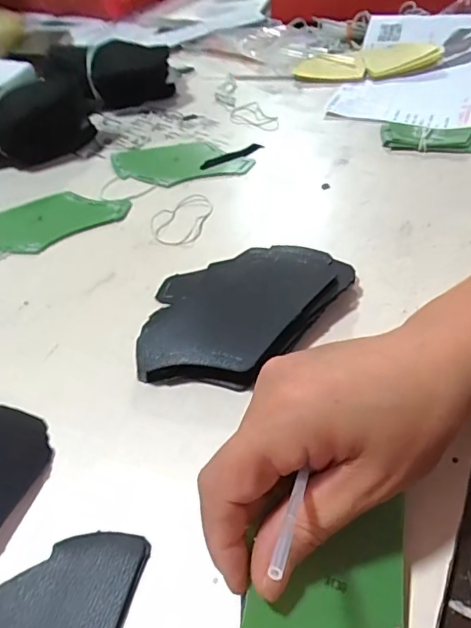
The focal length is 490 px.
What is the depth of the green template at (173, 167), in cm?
46.1
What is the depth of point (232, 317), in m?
0.30
